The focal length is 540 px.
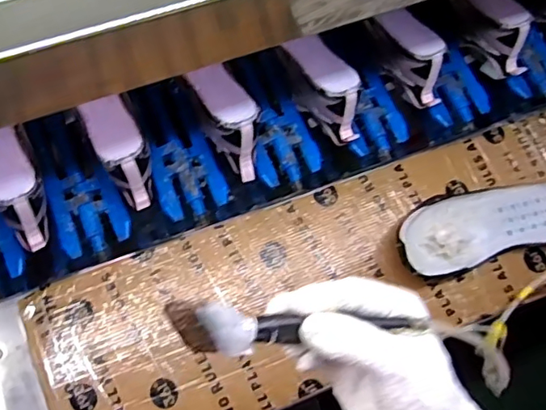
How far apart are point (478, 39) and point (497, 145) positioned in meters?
0.16

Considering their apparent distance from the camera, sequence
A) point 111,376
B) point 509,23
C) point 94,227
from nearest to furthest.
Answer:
point 111,376 → point 94,227 → point 509,23

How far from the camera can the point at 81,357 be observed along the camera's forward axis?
59.6cm

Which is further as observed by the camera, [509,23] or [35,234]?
[509,23]

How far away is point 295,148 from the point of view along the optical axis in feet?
2.52

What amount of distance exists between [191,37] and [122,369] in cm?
43.8

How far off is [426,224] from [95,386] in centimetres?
44.3

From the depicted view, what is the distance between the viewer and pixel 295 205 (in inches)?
27.63

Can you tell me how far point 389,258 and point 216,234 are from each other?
0.22 meters

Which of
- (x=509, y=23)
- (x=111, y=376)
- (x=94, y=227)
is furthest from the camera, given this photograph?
(x=509, y=23)

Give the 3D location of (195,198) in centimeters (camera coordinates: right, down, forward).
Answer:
(-10.3, -0.8, 71.0)

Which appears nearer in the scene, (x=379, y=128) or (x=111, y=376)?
(x=111, y=376)

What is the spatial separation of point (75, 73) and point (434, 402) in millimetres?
578

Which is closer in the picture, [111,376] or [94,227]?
[111,376]

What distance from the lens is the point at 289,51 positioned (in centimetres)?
73.2

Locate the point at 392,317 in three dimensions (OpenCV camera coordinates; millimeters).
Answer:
(75, 71, 351)

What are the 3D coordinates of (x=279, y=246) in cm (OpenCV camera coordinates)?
(0.7, 5.2, 67.9)

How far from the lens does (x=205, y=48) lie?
0.74 meters

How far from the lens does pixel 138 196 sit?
65.5 cm

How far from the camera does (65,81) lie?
680 mm

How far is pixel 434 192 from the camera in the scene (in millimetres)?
742

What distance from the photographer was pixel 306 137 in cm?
77.3

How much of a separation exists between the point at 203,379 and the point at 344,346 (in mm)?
342
